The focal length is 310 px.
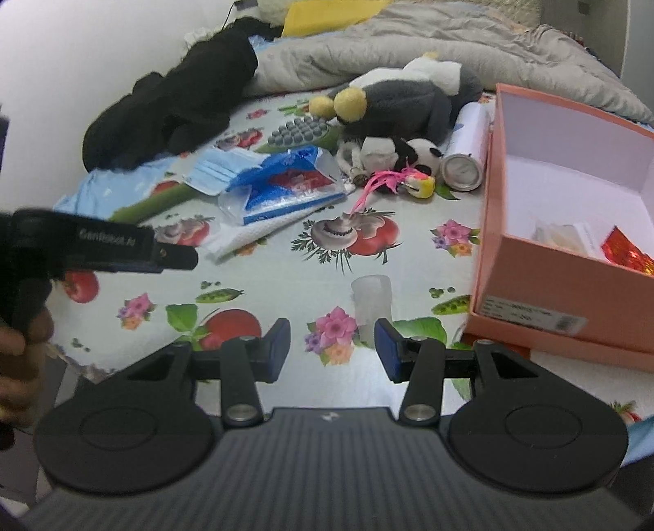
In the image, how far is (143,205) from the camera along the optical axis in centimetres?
43.8

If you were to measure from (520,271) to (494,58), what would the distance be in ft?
2.088

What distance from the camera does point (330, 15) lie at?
132.0cm

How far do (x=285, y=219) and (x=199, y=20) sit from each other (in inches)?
83.74

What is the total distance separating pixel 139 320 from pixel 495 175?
16.63 inches

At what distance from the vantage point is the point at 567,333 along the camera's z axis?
18.4cm

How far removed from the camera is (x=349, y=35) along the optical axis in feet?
3.106

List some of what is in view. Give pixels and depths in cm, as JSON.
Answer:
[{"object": "grey plush toy", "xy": [391, 104], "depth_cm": 37.4}]

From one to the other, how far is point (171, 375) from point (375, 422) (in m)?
0.056

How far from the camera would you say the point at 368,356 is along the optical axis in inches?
9.80

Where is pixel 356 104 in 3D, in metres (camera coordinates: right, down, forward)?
(0.034, -0.203, 0.374)

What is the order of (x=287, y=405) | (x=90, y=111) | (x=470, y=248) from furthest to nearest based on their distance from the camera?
(x=90, y=111)
(x=470, y=248)
(x=287, y=405)

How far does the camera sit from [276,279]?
32.3 centimetres

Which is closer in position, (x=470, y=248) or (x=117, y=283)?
(x=470, y=248)

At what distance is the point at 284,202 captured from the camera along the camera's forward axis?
372mm

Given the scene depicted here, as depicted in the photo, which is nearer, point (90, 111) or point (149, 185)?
point (149, 185)

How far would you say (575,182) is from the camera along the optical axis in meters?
0.345

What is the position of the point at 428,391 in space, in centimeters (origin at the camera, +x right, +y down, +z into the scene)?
(2.5, 3.5, 7.0)
